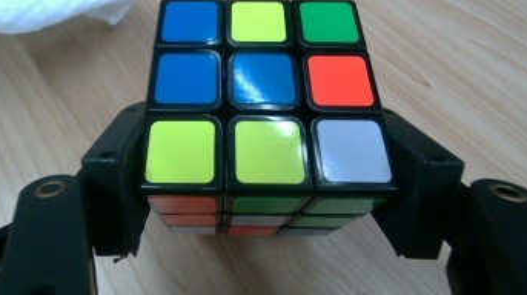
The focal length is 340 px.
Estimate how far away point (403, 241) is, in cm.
6.6
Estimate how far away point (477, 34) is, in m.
0.189
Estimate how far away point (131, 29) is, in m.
0.184
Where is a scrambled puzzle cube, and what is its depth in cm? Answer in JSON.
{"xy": [268, 162], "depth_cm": 6.4}
